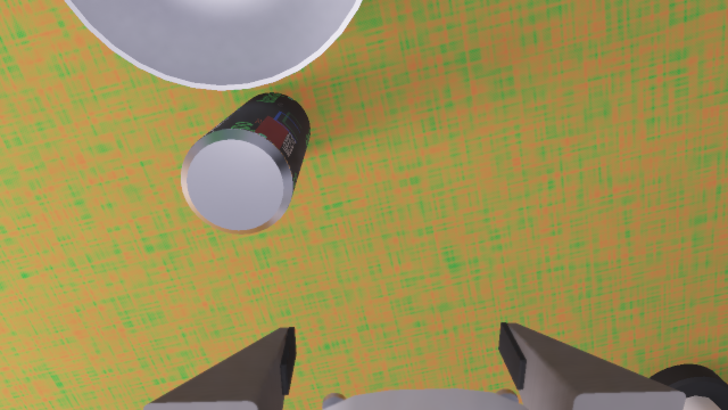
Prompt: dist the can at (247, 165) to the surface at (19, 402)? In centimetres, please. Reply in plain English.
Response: About 38.5 centimeters, straight-line.

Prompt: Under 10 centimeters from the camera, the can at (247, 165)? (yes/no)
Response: no

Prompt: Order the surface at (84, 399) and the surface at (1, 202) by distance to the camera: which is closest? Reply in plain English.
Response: That's the surface at (1, 202).

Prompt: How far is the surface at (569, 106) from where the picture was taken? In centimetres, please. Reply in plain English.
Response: That's 34.9 centimeters.

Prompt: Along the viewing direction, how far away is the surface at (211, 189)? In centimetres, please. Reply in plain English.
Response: 22.1 centimeters, roughly.

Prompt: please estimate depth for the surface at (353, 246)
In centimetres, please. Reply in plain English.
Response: About 38.3 centimeters.

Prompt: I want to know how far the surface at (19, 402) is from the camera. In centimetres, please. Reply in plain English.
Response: I'd say 42.6 centimeters.

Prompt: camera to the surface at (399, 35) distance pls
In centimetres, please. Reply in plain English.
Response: Depth: 32.7 centimeters.

